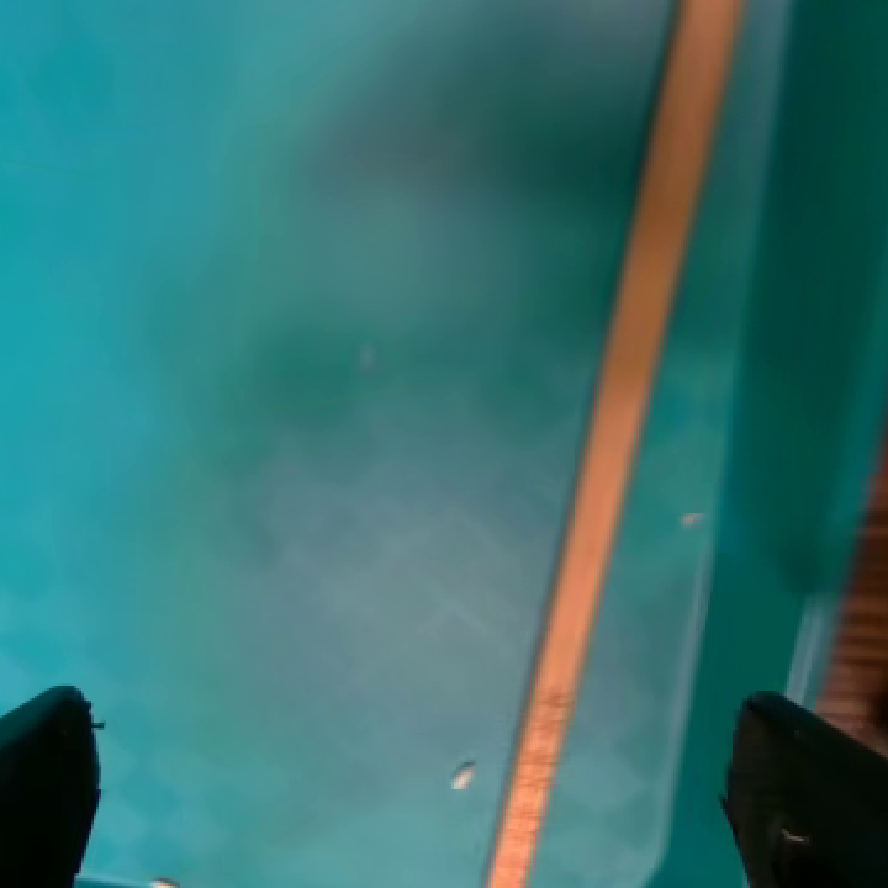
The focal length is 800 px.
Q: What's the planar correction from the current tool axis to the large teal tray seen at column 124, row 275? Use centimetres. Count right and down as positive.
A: (-4.3, -4.4)
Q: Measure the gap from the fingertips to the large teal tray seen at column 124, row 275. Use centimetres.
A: 7.8
